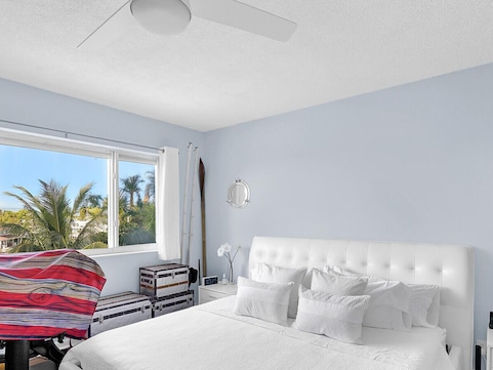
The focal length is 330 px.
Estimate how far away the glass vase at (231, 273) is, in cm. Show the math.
Edges: (231, 262), (231, 284)
Actual size ≈ 28.1 cm
Size in pixels = 284 − 262 = 22 px
Distance = focal length × actual size / size in pixels = 330 × 28.1 / 22 = 421.5 cm
